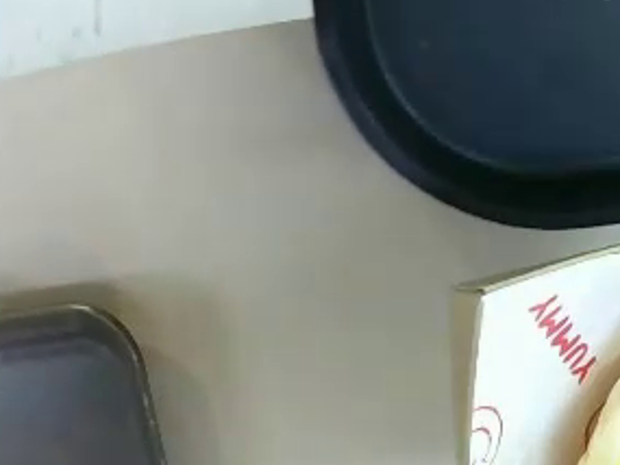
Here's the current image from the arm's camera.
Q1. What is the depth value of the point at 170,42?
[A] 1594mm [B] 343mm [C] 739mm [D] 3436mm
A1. B

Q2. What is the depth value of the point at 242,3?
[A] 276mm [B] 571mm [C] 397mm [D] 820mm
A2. C

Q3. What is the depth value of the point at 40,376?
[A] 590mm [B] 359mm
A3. B

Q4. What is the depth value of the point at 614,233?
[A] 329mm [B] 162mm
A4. A

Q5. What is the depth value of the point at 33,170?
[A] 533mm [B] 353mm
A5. B

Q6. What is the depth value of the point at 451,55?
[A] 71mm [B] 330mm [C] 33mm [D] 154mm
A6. B

